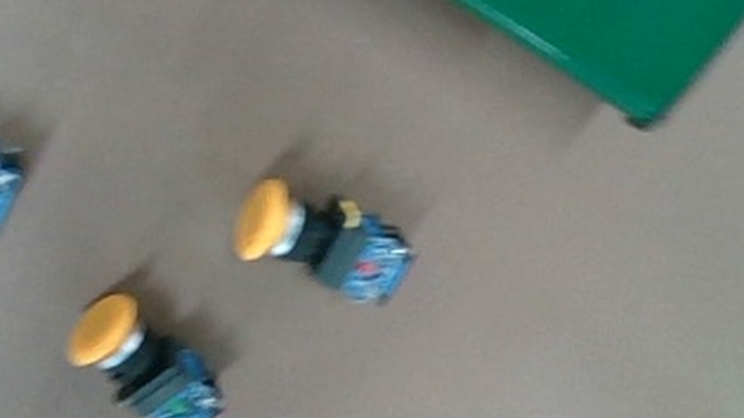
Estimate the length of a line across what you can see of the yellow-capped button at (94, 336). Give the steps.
Actual size ≈ 4.1 cm
Opposite edges: (70, 361), (130, 301)
Apparent size = √((130 - 70)² + (361 - 301)²) = 85 px
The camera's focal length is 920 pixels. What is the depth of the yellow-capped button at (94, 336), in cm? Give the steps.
Depth = focal length × actual size / apparent size = 920 × 4.1 / 85 = 44.4 cm
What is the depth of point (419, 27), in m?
0.41
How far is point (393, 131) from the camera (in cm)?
43.5
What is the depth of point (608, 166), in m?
0.46
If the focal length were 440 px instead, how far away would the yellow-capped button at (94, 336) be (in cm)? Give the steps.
Depth = focal length × actual size / apparent size = 440 × 4.1 / 85 = 21.2 cm
